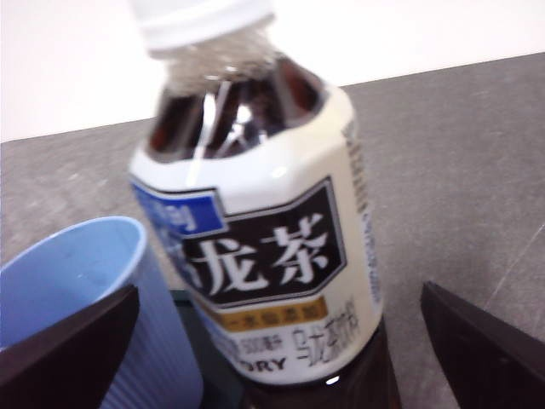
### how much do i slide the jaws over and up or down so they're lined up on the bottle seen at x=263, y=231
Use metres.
0.005 left, 0.035 up

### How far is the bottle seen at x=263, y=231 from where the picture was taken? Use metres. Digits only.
0.085

